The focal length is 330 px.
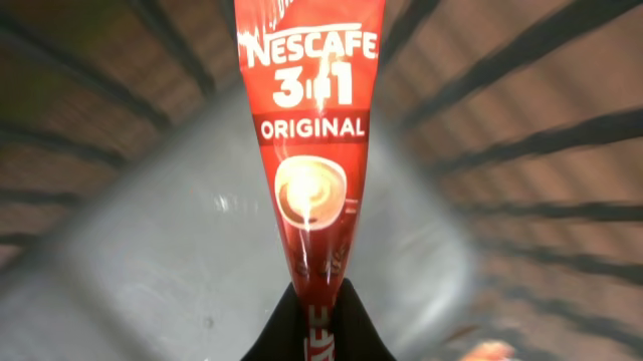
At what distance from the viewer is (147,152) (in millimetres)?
222

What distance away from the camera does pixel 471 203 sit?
0.268 m

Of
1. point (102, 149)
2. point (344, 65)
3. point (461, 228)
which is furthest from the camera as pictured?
point (461, 228)

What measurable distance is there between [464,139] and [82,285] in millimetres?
302

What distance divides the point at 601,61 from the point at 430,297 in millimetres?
251

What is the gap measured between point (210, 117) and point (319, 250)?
181mm

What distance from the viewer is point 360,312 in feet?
0.235

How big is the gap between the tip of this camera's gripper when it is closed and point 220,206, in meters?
0.150

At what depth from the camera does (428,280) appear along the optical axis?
25.4 centimetres

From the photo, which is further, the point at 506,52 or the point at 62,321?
the point at 506,52

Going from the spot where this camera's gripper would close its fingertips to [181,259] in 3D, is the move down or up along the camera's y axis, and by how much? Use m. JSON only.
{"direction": "down", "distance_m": 0.020}

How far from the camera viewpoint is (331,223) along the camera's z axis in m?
0.076

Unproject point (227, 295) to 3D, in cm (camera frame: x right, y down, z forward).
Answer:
(-6.6, 8.0, 22.8)

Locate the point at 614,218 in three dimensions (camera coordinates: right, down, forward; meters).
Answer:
(0.256, 0.032, 0.282)

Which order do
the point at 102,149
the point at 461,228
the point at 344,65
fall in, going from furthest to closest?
the point at 461,228 > the point at 102,149 > the point at 344,65

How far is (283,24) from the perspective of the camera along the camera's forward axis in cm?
7.1

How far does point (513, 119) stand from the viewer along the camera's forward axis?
0.893 ft

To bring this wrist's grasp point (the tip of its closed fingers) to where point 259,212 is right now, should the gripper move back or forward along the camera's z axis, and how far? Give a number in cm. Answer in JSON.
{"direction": "forward", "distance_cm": 13.4}

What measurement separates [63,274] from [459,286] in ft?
0.950

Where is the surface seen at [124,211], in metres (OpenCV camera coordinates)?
(-0.135, 0.020, 0.221)

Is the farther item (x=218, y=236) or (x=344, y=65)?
(x=218, y=236)

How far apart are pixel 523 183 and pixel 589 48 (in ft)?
0.429

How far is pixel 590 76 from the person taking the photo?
279 millimetres

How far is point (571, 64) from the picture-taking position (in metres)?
0.277

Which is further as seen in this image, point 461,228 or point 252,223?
point 461,228

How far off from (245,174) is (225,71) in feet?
0.244

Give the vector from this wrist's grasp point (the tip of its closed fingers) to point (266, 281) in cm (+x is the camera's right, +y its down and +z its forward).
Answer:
(-3.8, 3.7, 13.5)
